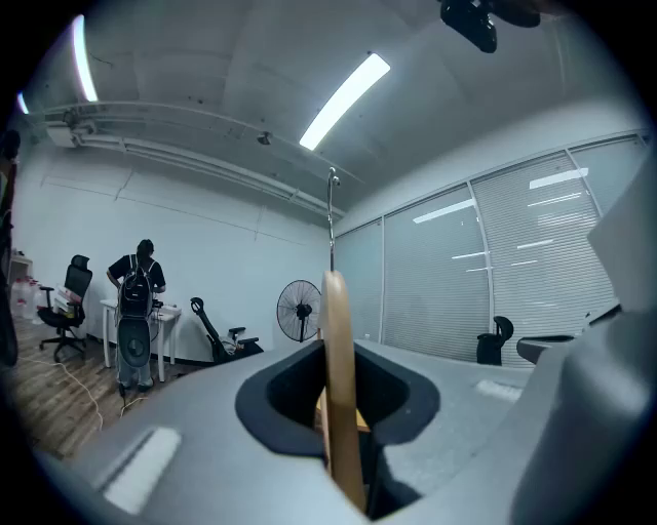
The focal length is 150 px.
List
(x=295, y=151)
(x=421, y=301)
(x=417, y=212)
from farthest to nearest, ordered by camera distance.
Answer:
1. (x=295, y=151)
2. (x=417, y=212)
3. (x=421, y=301)

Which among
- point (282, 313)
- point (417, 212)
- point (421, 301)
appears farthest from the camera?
point (282, 313)

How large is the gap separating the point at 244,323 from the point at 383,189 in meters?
2.716

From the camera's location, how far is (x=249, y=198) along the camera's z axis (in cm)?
224.4

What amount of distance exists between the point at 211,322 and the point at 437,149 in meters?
3.561

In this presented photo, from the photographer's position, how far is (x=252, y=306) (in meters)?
2.051

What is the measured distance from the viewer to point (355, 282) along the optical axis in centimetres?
213.6

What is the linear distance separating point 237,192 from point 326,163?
1.546 metres

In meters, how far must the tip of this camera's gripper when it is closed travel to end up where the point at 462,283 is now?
1.471

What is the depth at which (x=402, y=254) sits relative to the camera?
1625 millimetres

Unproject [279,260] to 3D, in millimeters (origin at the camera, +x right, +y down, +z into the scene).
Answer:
(-809, -51, 2392)

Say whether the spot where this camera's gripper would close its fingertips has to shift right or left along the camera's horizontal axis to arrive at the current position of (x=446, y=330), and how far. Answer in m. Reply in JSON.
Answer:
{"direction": "right", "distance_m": 0.991}

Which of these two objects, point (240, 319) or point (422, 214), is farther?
point (240, 319)

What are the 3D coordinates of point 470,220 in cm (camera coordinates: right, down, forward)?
(123.6, -38.3, 107.1)

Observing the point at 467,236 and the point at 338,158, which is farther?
the point at 338,158

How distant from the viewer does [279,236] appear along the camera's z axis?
245.3 centimetres

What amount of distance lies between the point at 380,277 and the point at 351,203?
4.624ft

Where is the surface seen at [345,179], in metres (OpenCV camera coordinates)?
(0.275, -1.580, 2.685)

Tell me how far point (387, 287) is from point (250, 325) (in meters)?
1.911

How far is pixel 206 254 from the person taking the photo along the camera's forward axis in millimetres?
1806

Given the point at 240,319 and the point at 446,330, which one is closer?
the point at 446,330

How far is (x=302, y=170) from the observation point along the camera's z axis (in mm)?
2513

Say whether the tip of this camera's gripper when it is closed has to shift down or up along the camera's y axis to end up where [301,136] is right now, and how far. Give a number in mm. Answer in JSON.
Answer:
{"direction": "up", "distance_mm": 1398}

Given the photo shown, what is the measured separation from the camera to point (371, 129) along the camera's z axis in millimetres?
1796

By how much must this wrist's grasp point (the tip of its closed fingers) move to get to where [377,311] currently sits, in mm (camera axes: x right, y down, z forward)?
(541, 504, 1640)

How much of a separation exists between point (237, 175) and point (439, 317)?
286.6cm

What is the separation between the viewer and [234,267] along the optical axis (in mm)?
2003
